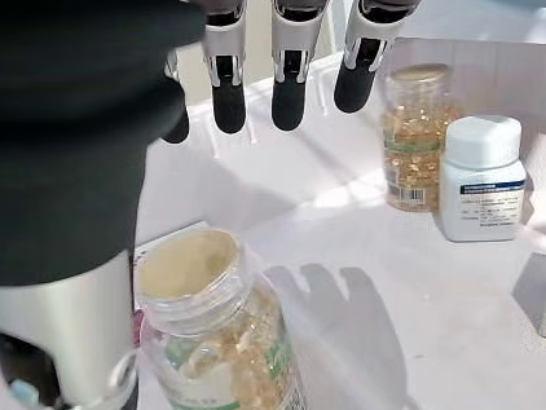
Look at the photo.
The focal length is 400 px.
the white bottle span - 0.076 m
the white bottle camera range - 0.227 m
